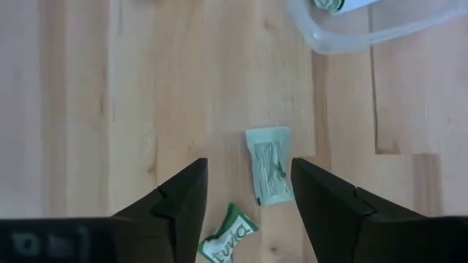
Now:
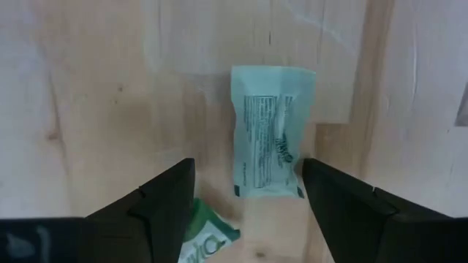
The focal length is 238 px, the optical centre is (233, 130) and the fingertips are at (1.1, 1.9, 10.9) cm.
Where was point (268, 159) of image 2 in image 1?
[272, 177]
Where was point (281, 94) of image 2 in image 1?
[274, 140]
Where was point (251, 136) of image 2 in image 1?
[261, 164]
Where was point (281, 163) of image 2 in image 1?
[280, 178]
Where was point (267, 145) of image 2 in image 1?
[270, 169]
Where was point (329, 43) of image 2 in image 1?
[298, 114]
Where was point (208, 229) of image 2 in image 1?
[238, 221]
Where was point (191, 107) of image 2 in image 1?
[229, 151]
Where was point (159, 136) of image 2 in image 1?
[211, 167]
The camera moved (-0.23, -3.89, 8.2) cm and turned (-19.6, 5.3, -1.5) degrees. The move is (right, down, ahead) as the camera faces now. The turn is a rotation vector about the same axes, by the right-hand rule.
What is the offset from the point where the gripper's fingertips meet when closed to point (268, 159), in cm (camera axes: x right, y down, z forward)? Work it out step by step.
In image 1: (272, 177)
Lens distortion: small
Corrected for the turn = (272, 177) rotated by (19.6, -5.3, 1.5) degrees = (249, 95)
Parallax in y = 95 - 159 = -64 px
Pixels from centre = 95 - 130 = -35 px
Depth = (focal length × move down - pixels from centre × move ahead) / parallax = (238 × (-3.89) - (-35) × 8.2) / (-64) = (-925.82 - (-287)) / (-64) = -638.82 / (-64) = 10.0 cm
Right of the camera = (x - centre x) × depth / focal length = (268 - 233) × 10.0 / 238 = 1.5 cm
Down from the camera = (y - centre y) × depth / focal length = (159 - 130) × 10.0 / 238 = 1.2 cm
From the fingertips = (right, down, depth) - fingertips = (1.5, 1.2, 10.0) - (1.1, 1.9, 10.9) = (0.4, -0.7, -0.9) cm
Is that point where the fingertips would close? yes
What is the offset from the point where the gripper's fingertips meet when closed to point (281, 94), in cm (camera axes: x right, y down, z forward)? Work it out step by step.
In image 1: (274, 140)
Lens distortion: small
Corrected for the turn = (274, 140) rotated by (19.6, -5.3, 1.5) degrees = (254, 58)
Parallax in y = 58 - 94 = -36 px
Pixels from centre = 58 - 130 = -72 px
Depth = (focal length × move down - pixels from centre × move ahead) / parallax = (238 × (-3.89) - (-72) × 8.2) / (-36) = (-925.82 - (-590.4)) / (-36) = -335.42 / (-36) = 9.3 cm
Right of the camera = (x - centre x) × depth / focal length = (281 - 233) × 9.3 / 238 = 1.9 cm
Down from the camera = (y - centre y) × depth / focal length = (94 - 130) × 9.3 / 238 = -1.4 cm
From the fingertips = (right, down, depth) - fingertips = (1.9, -1.4, 9.3) - (1.1, 1.9, 10.9) = (0.8, -3.3, -1.6) cm
Is that point where the fingertips would close? no
